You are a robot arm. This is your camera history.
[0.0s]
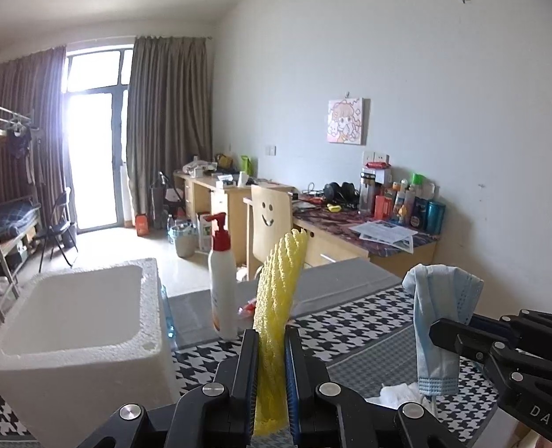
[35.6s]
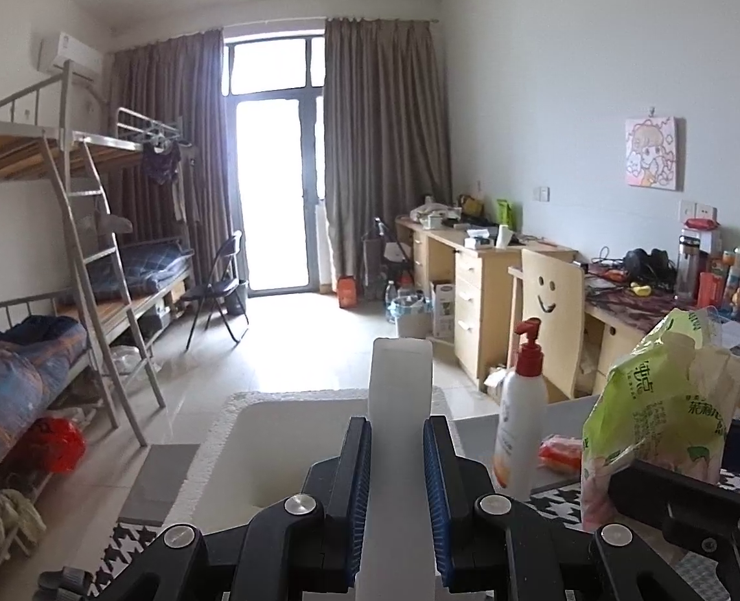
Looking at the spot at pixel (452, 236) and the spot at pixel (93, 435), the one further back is the spot at pixel (452, 236).
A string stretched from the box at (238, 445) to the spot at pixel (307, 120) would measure 3.76 metres.
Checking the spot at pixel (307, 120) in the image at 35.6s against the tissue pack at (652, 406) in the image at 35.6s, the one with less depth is the tissue pack at (652, 406) in the image at 35.6s.
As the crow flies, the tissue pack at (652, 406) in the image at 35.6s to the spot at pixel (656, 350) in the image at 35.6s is 0.02 metres.
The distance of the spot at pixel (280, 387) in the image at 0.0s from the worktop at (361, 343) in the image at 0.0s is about 0.36 metres.
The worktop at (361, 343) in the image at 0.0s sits 0.40 metres from the camera.
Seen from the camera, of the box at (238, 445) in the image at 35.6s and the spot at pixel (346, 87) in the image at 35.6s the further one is the spot at pixel (346, 87) in the image at 35.6s.
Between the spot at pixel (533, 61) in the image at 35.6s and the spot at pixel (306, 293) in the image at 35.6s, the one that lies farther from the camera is the spot at pixel (306, 293) in the image at 35.6s.
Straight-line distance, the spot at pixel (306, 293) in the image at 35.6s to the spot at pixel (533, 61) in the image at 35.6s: 2.87 metres.
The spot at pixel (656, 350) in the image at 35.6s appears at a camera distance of 0.11 metres.
